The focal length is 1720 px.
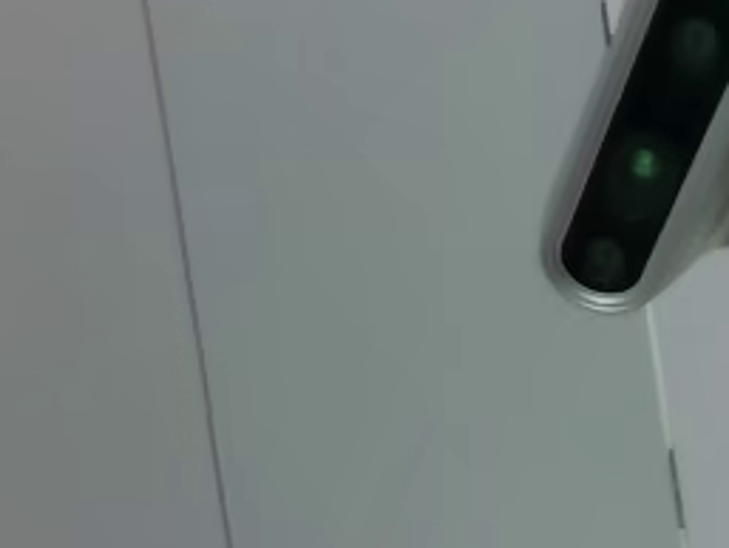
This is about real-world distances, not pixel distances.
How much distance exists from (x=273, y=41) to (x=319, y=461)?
17.1 centimetres

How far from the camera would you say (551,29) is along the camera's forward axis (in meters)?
0.90

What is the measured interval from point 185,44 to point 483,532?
27.8 centimetres

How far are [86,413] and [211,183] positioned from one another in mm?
115

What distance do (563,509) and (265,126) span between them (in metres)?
0.28

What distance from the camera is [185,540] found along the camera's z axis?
62.6cm

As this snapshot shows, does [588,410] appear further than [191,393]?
Yes

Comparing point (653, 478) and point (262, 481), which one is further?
point (653, 478)

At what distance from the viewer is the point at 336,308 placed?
72.0 cm

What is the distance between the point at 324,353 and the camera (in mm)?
711

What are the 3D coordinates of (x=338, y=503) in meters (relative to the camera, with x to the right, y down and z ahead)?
(-0.010, 0.095, 0.707)

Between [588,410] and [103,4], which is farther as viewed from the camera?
[588,410]

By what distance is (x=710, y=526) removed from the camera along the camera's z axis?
3.122ft

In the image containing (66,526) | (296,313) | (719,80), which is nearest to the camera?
(719,80)

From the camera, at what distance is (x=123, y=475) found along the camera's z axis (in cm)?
60.3

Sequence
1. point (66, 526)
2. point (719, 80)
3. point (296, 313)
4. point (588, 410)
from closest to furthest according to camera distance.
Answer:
1. point (719, 80)
2. point (66, 526)
3. point (296, 313)
4. point (588, 410)

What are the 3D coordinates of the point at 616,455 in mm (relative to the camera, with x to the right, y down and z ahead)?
(132, 95, 912)

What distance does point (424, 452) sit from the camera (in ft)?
2.50

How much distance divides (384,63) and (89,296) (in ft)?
0.73

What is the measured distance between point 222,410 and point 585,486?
11.33 inches

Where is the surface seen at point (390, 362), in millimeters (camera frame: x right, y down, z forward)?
(11, 38, 749)

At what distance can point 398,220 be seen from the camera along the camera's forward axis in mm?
765

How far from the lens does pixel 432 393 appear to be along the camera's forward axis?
30.49 inches
